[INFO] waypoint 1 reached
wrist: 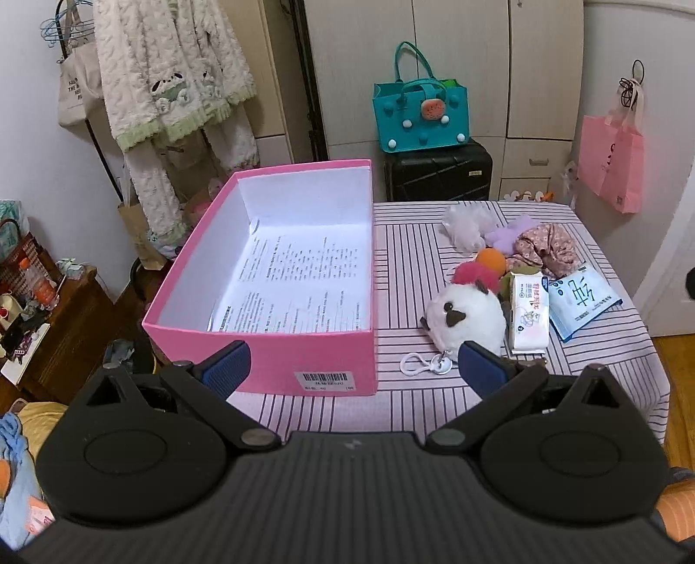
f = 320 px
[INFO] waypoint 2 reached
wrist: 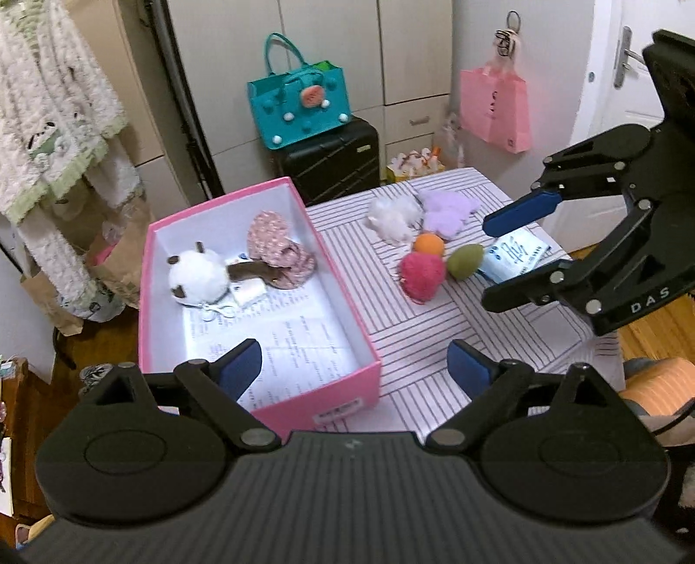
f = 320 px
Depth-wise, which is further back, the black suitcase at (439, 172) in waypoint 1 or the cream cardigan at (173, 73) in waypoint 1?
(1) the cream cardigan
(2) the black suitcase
2
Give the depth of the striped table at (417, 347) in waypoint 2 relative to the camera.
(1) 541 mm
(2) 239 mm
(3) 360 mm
3
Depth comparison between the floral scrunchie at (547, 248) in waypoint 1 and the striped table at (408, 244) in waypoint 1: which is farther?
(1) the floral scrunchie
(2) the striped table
2
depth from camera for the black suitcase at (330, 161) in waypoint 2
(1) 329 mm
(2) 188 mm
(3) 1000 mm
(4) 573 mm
3
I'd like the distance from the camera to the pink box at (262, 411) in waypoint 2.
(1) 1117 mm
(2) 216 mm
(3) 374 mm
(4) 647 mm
2
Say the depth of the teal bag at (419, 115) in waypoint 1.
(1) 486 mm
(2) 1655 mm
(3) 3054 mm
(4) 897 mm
4
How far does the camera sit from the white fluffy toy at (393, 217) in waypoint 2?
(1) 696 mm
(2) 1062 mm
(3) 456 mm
3
